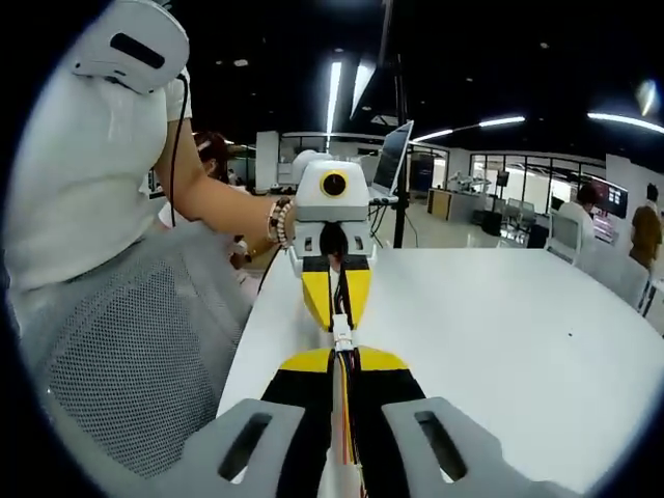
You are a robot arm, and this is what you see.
The point at x=308, y=128 is at a depth of 560 centimetres.
From the viewpoint of this photo, the point at x=260, y=293 is 40 centimetres away.
The point at x=357, y=229 sits 23 centimetres from the camera.
Looking at the point at x=261, y=218 and the point at x=470, y=218, the camera sits closer to the point at x=261, y=218.
Looking through the camera, the point at x=302, y=298 is about 40 centimetres away.
In this image, the depth of the point at x=507, y=251 is roughly 69 centimetres.
The actual distance between the point at x=308, y=128 and the point at x=470, y=218 is close to 506 centimetres.
